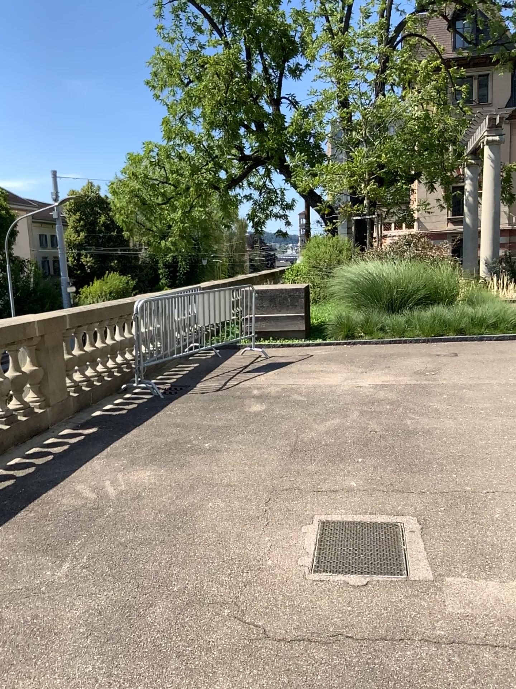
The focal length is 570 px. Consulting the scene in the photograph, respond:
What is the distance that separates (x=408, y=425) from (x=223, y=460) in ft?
5.36

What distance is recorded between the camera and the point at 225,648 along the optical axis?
222 centimetres

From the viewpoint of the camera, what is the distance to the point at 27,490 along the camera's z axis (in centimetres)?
398

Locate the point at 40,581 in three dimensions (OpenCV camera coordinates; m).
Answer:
(-1.07, 1.21, 2.83)

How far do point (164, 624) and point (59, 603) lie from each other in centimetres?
56

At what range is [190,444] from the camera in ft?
15.9

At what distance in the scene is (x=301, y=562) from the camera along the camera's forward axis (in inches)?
110

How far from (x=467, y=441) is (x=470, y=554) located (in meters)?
1.69

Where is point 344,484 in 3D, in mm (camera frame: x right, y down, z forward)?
(565, 954, 3705)

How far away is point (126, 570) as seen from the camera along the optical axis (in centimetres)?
287

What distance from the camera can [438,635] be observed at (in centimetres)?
221

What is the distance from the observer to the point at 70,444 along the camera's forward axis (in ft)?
16.3

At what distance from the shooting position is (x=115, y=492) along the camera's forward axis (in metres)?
3.87

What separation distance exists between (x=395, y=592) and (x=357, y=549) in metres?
0.39

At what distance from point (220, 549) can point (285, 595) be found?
0.55m

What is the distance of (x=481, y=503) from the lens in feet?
10.7

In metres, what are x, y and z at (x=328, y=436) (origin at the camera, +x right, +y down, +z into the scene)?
(0.59, 0.82, 4.77)
